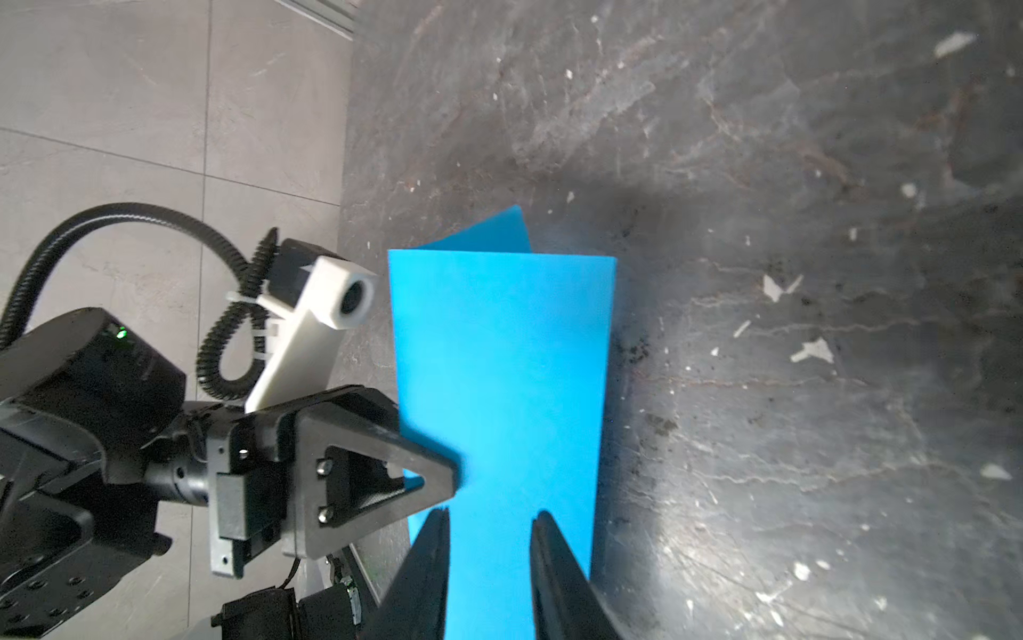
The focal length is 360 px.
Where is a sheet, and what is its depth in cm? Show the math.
Pixel: (498, 360)
Edge pixels: (404, 429), (603, 419)
Size in the image = √((603 - 404)² + (429 - 419)²) = 199 px
Actual size ≈ 9.1 cm
Distance = focal length × actual size / size in the image = 360 × 9.1 / 199 = 16.5 cm
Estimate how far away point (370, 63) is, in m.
0.487
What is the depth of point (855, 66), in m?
0.119
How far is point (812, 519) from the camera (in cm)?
12.4
